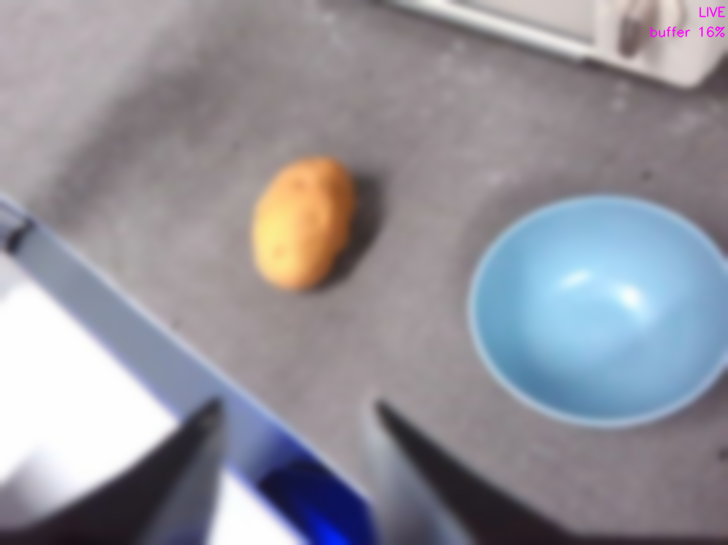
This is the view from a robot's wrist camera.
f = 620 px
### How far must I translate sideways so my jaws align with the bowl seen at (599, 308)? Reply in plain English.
Roughly 176 millimetres right.

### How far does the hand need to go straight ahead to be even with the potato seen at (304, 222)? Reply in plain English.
About 273 millimetres, forward only.

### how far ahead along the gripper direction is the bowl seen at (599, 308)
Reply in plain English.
218 millimetres along the approach axis.

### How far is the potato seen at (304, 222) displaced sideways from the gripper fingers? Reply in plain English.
6 millimetres right.

